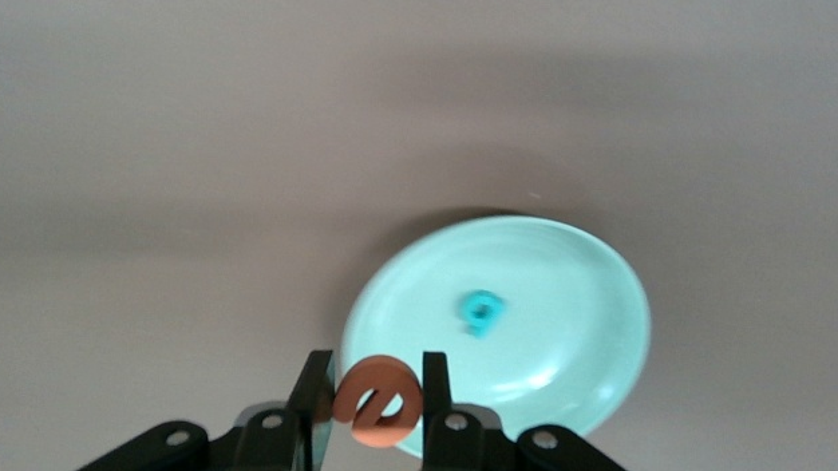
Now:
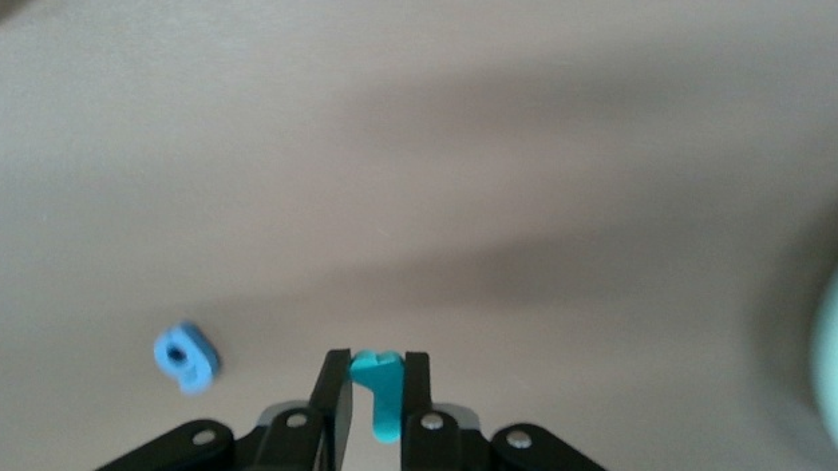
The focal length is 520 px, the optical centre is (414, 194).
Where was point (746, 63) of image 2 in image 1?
[307, 126]
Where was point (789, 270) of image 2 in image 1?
[342, 280]
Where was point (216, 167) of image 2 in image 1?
out of view
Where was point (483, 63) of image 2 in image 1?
[103, 86]
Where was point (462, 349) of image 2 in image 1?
[91, 299]
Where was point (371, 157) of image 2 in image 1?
[10, 139]
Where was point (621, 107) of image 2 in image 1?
[213, 140]
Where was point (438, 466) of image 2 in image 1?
on the gripper
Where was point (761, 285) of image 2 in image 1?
[322, 287]
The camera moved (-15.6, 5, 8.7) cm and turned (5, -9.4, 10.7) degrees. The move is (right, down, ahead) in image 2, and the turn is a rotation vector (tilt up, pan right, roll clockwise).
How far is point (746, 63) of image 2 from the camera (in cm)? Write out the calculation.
In image 1: (307, 126)
Lens distortion: small
Corrected for the turn = (307, 126) rotated by (-5, 9.4, -10.7) degrees = (387, 185)
Disparity in x = 387 − 746 = -359 px
Pixels from centre = 387 − 414 = -27 px
Depth = (focal length × move right − pixels from centre × move ahead) ÷ disparity = (520 × (-15.6) − (-27) × 8.7) ÷ (-359) = (-8112 − (-234.9)) ÷ (-359) = -7877.1 ÷ (-359) = 21.9 cm
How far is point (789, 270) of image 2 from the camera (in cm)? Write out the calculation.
In image 1: (342, 280)
Lens distortion: small
Corrected for the turn = (342, 280) rotated by (-5, 9.4, -10.7) degrees = (448, 331)
Disparity in x = 448 − 789 = -341 px
Pixels from centre = 448 − 414 = 34 px
Depth = (focal length × move right − pixels from centre × move ahead) ÷ disparity = (520 × (-15.6) − 34 × 8.7) ÷ (-341) = (-8112 − 295.8) ÷ (-341) = -8407.8 ÷ (-341) = 24.7 cm
